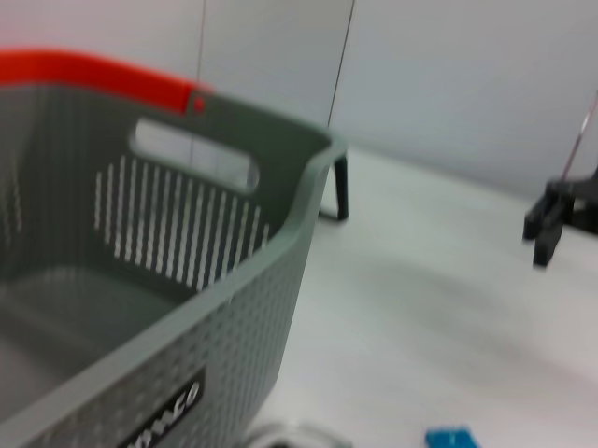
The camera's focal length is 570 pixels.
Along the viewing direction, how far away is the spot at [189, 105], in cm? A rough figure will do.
40 cm
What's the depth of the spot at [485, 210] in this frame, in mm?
800 mm
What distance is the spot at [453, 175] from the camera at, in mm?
936 mm
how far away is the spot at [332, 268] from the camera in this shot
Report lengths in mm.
578 mm
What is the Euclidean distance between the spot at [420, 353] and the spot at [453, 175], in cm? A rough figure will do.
52 cm
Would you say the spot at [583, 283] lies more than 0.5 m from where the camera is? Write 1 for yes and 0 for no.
1
